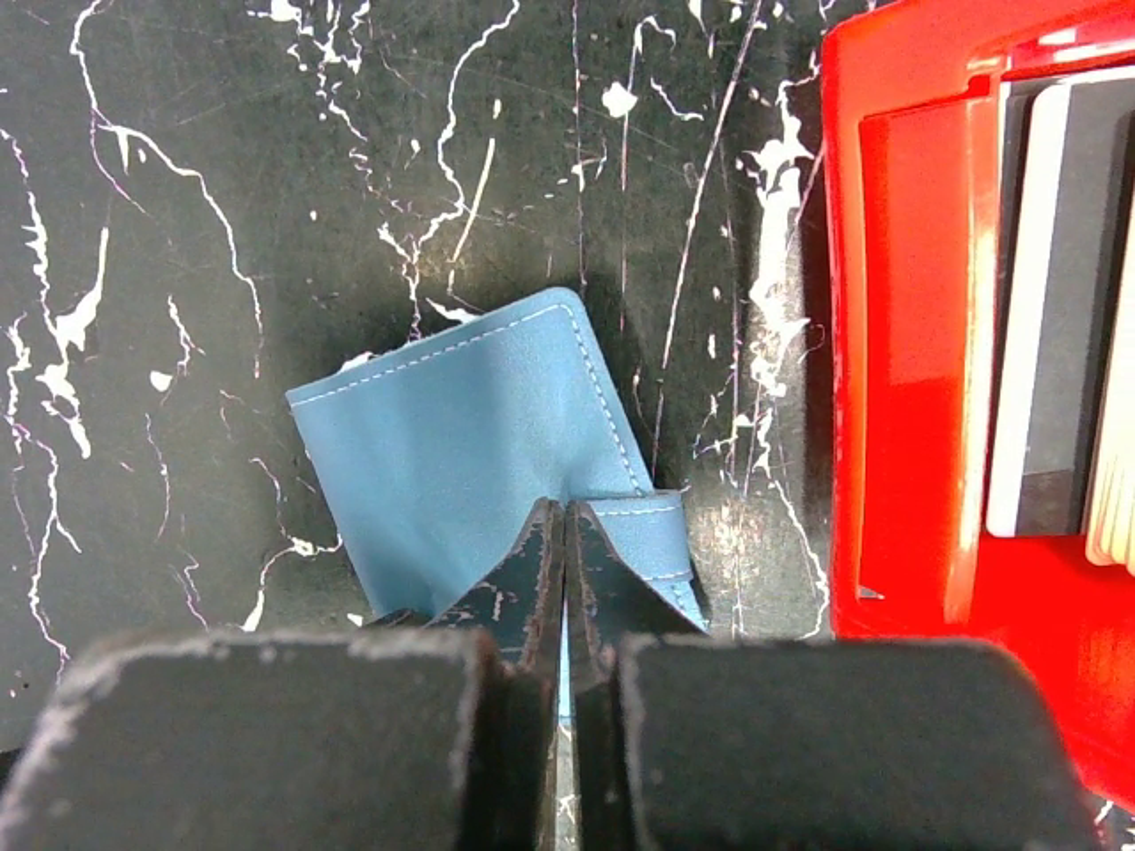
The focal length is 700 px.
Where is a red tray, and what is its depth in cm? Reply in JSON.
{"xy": [915, 70], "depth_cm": 10.1}
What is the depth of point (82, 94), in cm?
16.1
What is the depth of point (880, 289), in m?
0.12
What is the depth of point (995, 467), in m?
0.14
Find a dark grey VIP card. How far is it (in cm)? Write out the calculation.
Position in the image: (1073, 187)
Endpoints: (1031, 535), (1090, 76)
Size in the image = sqrt((1090 - 1031)^2 + (535 - 76)^2) = 463 px
Actual size ≈ 8.5 cm
Depth = focal length * actual size / size in the image = 700 * 8.5 / 463 = 12.9 cm
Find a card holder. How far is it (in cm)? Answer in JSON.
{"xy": [435, 442], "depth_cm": 16.2}
